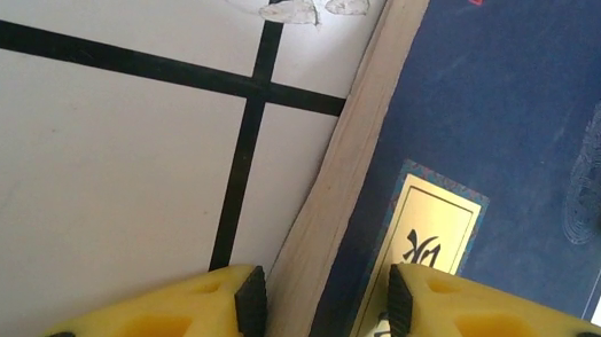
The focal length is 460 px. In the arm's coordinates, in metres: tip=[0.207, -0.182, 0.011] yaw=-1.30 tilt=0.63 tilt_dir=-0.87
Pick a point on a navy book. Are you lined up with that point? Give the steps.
Navy book: at (504, 130)
Spot straight below the gripper: (324, 284)
Gap right in the picture ≈ 0.049 m
Gap up in the picture ≈ 0.028 m
Picture right, in the arm's axes = (cos(yaw), sin(yaw)) = (cos(-1.30), sin(-1.30)) = (0.267, -0.964)
Picture up, in the arm's axes = (-sin(yaw), cos(yaw)) = (0.964, 0.267)
Move = gap right × picture right + gap up × picture up = 0.049 × (0.267, -0.964) + 0.028 × (0.964, 0.267) = (0.040, -0.040) m
New position = tip + move = (0.207, -0.182) + (0.040, -0.040) = (0.247, -0.222) m
Length of the move = √(0.040² + (-0.040)²) = 0.057 m
Lined up (within 0.02 m)? 0.057 ≥ 0.02, so no
